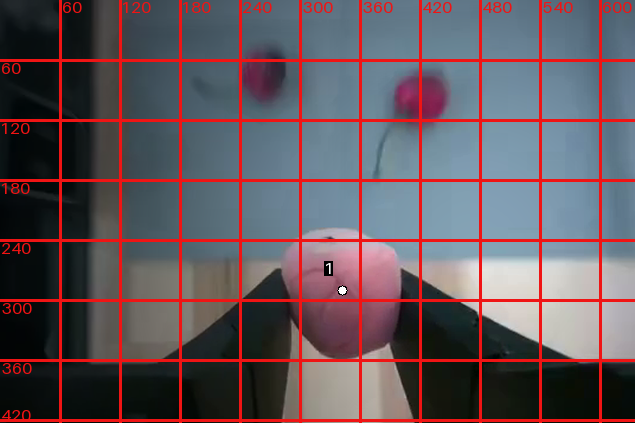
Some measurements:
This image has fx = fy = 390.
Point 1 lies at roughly 0.09 m from the camera.
